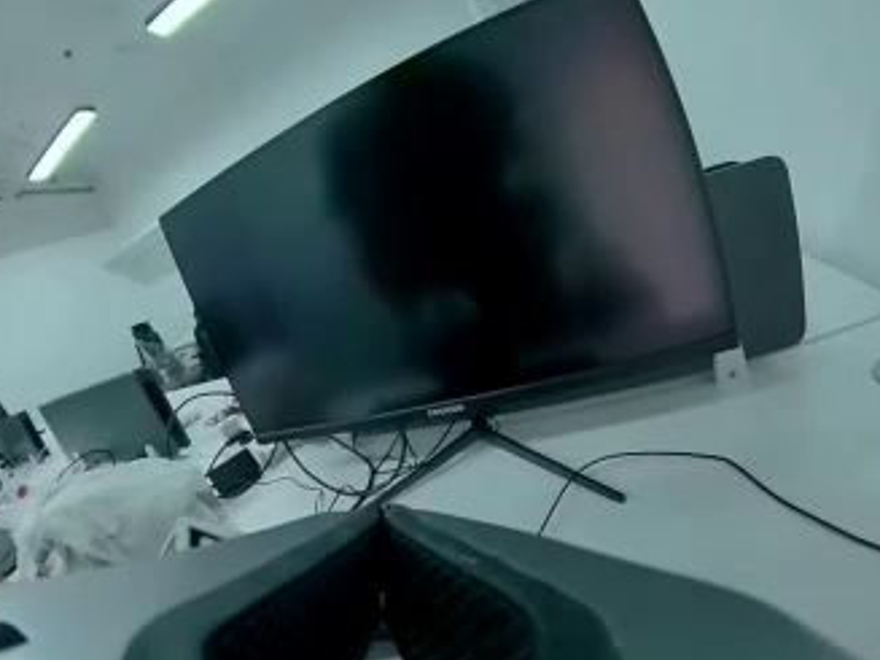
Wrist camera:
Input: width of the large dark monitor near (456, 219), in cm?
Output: 37.4 centimeters
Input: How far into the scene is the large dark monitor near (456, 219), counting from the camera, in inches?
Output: 15.3 inches
